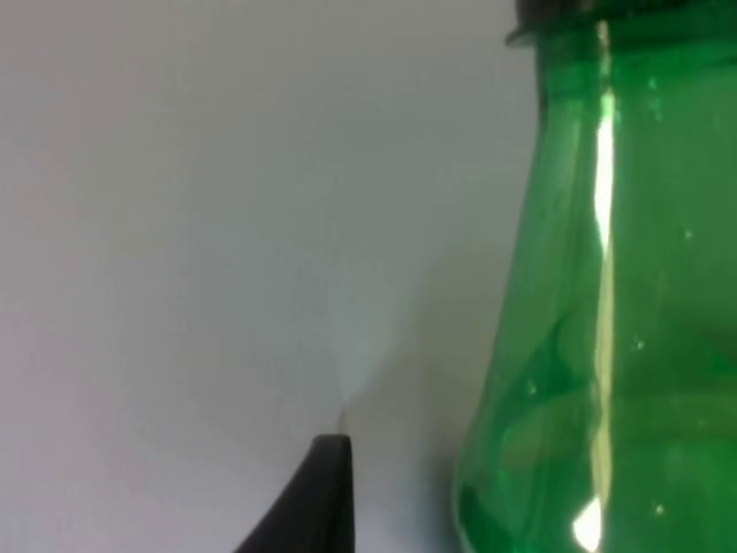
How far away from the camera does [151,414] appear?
0.127 m

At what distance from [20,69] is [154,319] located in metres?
0.046

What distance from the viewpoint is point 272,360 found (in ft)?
0.414

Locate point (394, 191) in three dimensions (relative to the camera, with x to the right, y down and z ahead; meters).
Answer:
(0.004, -0.017, 0.122)

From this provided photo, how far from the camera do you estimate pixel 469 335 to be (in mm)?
127

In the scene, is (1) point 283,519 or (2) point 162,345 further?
(2) point 162,345

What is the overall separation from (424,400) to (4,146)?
8.4 centimetres

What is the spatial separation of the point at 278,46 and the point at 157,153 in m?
0.027

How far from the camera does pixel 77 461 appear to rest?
127mm

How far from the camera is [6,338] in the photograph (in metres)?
0.123

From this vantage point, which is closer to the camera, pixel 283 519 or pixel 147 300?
pixel 283 519

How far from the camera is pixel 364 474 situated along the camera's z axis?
5.14 inches

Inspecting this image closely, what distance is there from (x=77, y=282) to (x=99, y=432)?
1.07 inches

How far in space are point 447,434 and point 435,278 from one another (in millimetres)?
29

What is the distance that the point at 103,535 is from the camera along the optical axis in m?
0.130

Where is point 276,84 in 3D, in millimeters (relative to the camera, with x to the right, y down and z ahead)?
(-16, -34, 118)

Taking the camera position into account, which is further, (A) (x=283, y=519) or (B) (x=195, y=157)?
(B) (x=195, y=157)

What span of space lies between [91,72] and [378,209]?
5.2 centimetres

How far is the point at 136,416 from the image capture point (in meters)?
0.127

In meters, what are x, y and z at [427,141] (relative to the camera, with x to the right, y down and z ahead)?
(0.009, -0.025, 0.121)

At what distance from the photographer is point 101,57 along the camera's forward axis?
11.6 centimetres
